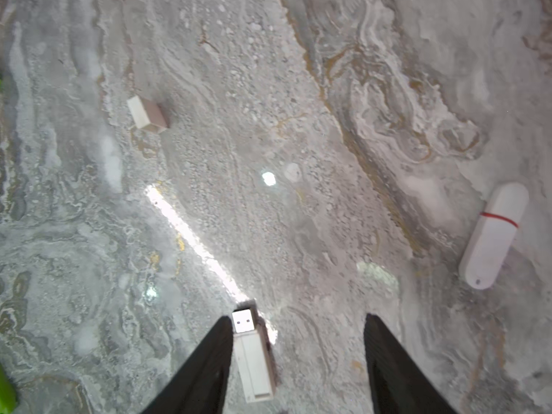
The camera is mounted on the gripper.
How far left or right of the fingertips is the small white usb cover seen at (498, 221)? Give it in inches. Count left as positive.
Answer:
-4.3
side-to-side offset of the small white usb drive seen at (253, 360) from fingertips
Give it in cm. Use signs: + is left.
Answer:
2.7
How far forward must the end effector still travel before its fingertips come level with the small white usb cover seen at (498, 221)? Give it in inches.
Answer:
2.0
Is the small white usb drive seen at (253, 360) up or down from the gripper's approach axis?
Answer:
down
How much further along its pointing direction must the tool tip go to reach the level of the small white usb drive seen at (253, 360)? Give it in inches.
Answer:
1.1
